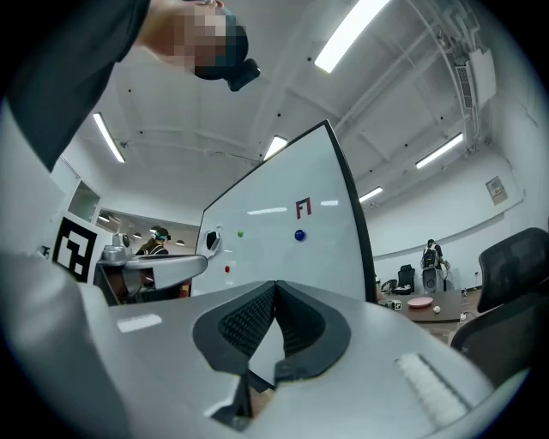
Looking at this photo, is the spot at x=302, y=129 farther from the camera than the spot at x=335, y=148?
Yes.

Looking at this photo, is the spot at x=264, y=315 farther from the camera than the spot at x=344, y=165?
No.

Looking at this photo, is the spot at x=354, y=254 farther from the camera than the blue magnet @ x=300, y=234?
No.

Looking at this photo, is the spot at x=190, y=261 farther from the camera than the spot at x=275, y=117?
No.

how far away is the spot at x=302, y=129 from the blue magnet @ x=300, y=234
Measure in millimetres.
2591 millimetres.

